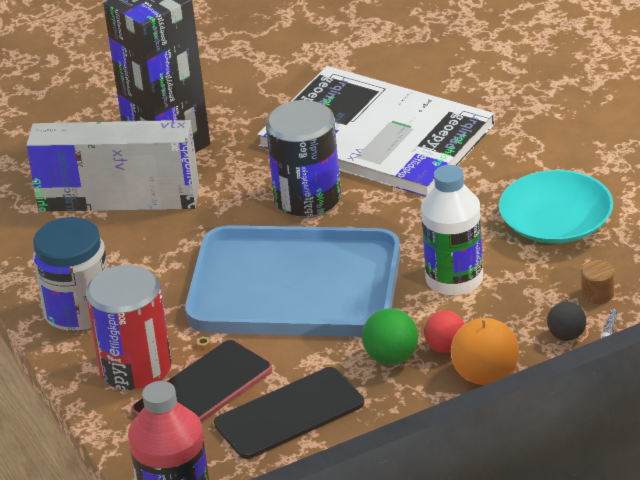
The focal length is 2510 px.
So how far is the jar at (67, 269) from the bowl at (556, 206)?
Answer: 0.54 m
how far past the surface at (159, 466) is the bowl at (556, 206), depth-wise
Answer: 0.41 m
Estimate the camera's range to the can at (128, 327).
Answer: 2.47 m
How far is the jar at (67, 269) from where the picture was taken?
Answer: 2.55 m
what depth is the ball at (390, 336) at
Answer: 2.49 m
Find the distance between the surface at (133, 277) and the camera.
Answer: 2.49 m
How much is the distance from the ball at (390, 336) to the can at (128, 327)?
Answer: 0.26 m
